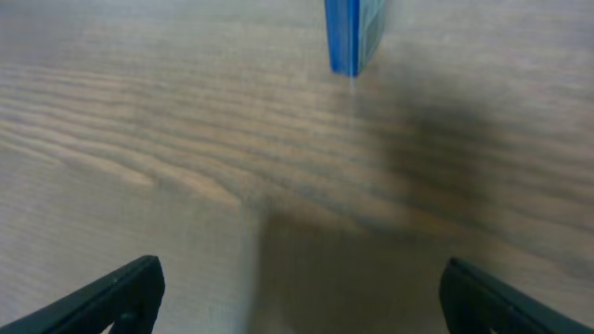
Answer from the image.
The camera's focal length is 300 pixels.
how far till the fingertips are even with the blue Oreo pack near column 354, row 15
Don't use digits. four inches
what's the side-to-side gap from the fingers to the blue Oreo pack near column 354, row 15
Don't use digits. one inch to the right
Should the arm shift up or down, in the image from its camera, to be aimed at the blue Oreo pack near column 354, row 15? up
